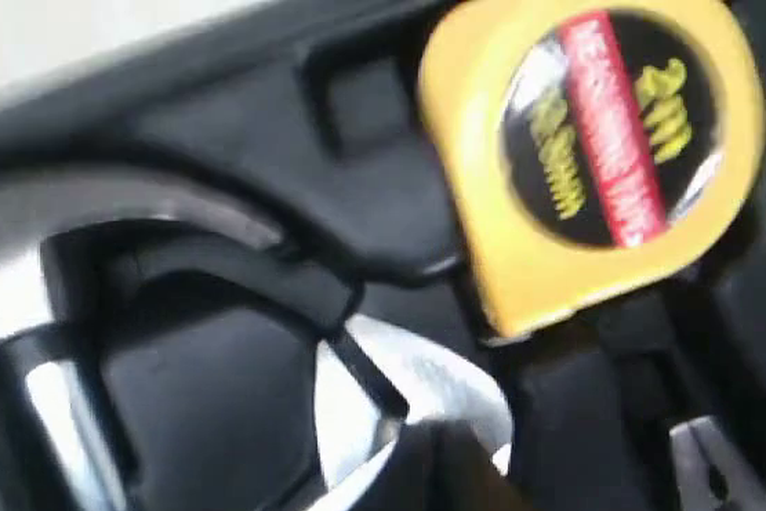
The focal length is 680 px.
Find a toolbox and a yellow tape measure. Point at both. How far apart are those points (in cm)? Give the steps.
Toolbox: at (282, 109), depth ≈ 12.7 cm
Yellow tape measure: at (598, 127), depth ≈ 12.8 cm
Offset in the image plane ≈ 5.9 cm
Depth offset = 12.8 − 12.7 = 0.1 cm
Straight-line distance = √(offset in the image plane² + depth offset²) = √(5.9² + 0.1²) = 5.9 cm
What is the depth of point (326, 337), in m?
0.129
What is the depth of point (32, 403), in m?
0.120
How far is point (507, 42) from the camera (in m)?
0.126
